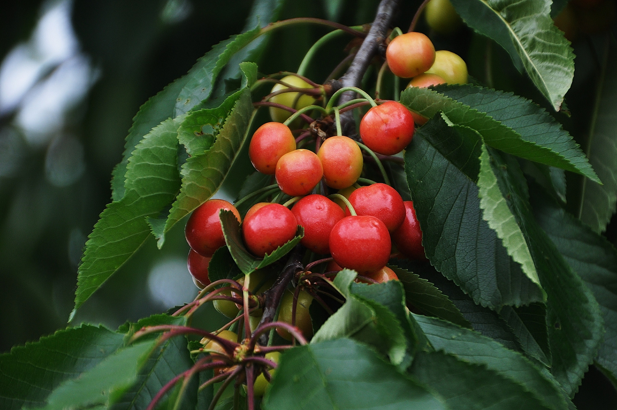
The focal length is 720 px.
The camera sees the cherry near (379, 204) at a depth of 22 centimeters.
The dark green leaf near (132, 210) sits 22 centimeters from the camera.
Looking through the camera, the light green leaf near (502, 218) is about 20 centimeters away.
